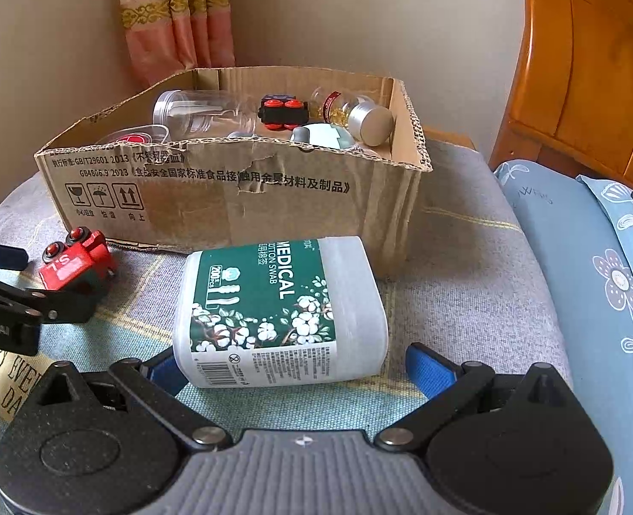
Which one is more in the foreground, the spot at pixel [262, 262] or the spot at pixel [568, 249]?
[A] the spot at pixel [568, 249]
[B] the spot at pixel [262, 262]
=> [B] the spot at pixel [262, 262]
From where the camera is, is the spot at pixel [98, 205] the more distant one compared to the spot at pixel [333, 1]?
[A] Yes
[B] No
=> [B] No
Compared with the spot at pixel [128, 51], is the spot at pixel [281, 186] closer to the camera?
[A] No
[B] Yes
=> [B] Yes
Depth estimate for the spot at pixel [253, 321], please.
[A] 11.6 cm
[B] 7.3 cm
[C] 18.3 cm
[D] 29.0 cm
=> [A] 11.6 cm
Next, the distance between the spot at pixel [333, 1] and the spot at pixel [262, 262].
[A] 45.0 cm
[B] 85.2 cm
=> [B] 85.2 cm
